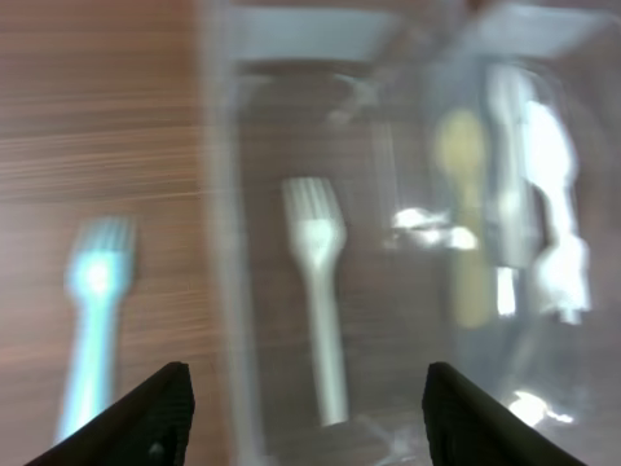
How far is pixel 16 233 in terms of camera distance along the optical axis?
25.5 centimetres

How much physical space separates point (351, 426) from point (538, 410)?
0.500 feet

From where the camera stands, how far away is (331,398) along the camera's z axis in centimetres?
28.9

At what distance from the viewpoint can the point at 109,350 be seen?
262 mm

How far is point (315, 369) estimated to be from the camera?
0.288m

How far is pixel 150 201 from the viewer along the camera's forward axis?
0.272m

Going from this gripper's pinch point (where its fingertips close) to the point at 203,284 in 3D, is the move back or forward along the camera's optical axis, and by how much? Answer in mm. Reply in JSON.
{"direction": "forward", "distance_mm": 181}

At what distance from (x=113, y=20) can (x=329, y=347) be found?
0.262m

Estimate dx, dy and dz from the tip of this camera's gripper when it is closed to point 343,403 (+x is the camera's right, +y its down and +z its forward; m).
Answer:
(0.023, 0.084, 0.196)

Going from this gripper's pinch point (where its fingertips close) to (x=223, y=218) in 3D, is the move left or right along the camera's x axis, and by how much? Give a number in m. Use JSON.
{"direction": "left", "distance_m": 0.058}

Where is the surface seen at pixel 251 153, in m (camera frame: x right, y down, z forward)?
(-0.040, -0.054, 0.287)

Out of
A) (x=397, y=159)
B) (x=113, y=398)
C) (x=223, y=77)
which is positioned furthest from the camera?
(x=397, y=159)

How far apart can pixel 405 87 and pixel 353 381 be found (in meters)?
0.217

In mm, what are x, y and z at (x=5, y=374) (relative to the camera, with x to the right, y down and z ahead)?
(-182, 85, 249)

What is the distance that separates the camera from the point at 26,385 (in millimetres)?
251

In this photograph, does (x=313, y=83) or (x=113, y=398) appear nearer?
(x=113, y=398)

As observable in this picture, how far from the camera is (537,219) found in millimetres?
328

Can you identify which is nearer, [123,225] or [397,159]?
[123,225]

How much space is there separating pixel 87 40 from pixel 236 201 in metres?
0.140

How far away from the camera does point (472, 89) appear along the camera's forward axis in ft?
1.060

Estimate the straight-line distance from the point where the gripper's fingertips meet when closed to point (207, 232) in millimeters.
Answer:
199

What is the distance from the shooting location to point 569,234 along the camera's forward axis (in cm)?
33.1

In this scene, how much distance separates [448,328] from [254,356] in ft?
0.470

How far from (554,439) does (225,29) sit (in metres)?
0.394

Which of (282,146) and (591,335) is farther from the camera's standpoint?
(591,335)

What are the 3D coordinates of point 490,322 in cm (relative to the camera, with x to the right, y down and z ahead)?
(13.7, 6.8, 31.8)

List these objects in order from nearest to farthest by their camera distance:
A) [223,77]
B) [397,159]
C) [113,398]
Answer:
[113,398] < [223,77] < [397,159]
